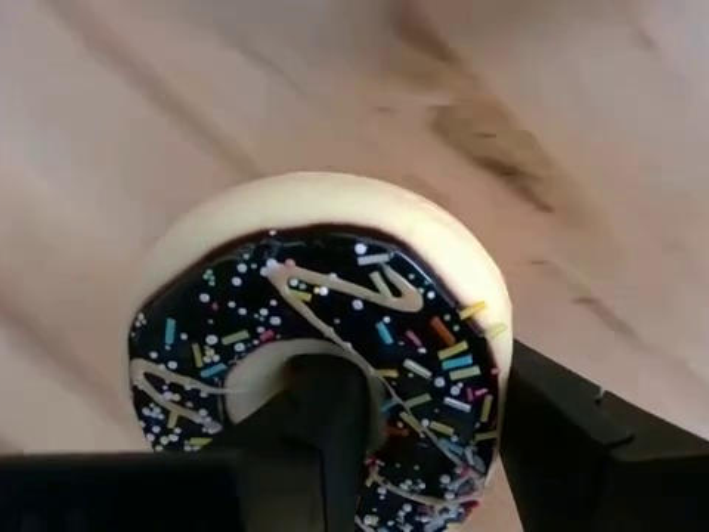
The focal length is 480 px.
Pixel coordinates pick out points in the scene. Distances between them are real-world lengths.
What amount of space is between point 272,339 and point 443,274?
30 mm

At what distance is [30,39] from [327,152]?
0.064 metres

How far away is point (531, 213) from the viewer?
3.64 inches

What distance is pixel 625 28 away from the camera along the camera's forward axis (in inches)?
3.03

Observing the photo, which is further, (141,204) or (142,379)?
(141,204)

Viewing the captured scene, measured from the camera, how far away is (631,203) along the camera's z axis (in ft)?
0.286

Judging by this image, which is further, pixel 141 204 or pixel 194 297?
pixel 141 204

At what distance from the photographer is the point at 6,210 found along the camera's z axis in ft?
0.390

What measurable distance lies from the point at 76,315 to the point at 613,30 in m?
0.135

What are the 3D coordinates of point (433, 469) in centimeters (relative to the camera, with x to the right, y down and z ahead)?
(1.4, 3.6, 8.5)

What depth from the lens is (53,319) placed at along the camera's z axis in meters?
0.130

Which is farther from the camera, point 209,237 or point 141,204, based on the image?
point 141,204

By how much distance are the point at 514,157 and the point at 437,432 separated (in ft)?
0.170

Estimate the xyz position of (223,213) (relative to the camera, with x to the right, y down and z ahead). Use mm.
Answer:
(-21, -8, 79)

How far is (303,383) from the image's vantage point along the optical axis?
0.078 metres

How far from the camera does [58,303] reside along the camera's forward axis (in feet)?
0.417

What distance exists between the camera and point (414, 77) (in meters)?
0.087

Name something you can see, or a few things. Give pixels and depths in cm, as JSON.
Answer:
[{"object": "dark-iced sprinkled donut", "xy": [319, 348], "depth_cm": 8.1}]
